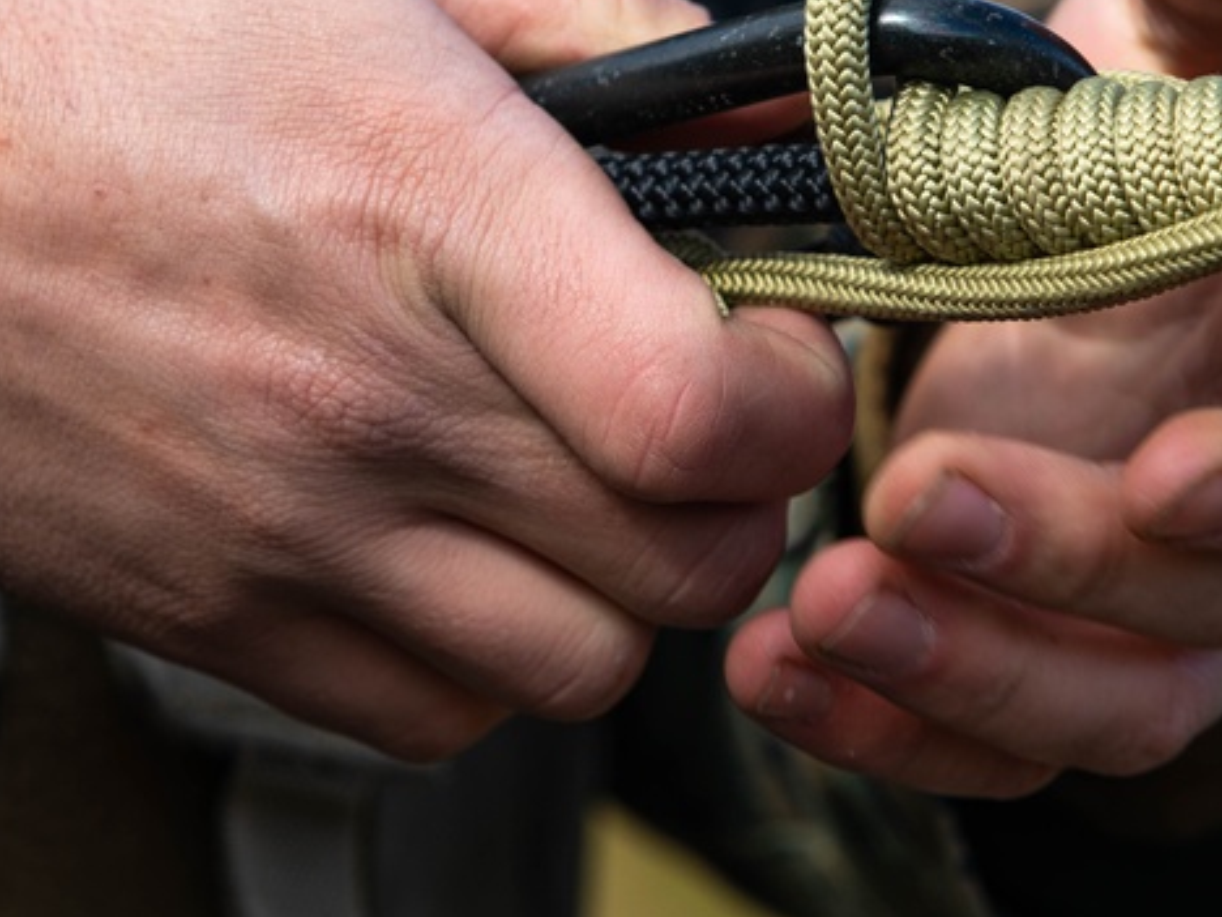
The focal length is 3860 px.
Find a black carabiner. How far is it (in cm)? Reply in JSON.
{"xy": [776, 64], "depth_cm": 51.0}
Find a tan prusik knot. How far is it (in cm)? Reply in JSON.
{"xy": [1126, 176], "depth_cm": 49.4}
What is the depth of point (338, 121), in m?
0.49
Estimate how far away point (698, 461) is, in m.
0.49
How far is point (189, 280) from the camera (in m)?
0.50
